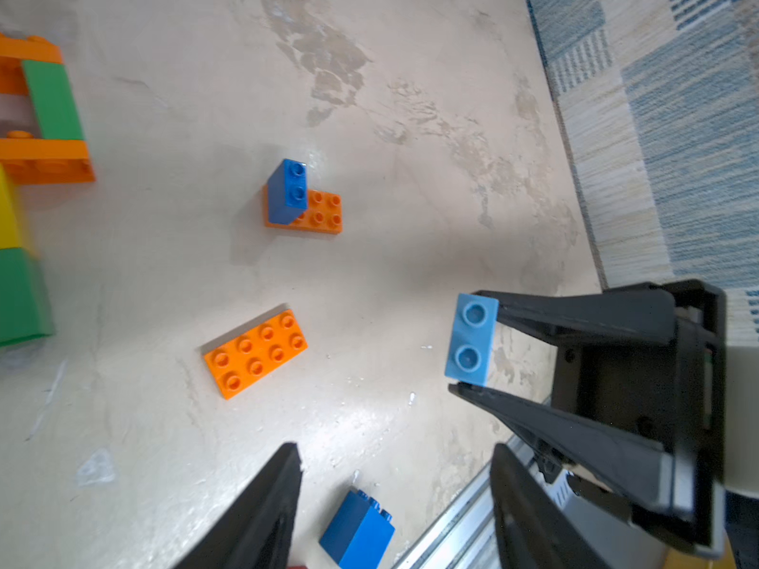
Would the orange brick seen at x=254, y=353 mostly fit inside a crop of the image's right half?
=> no
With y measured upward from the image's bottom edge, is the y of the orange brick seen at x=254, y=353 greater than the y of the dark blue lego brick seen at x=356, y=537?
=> yes
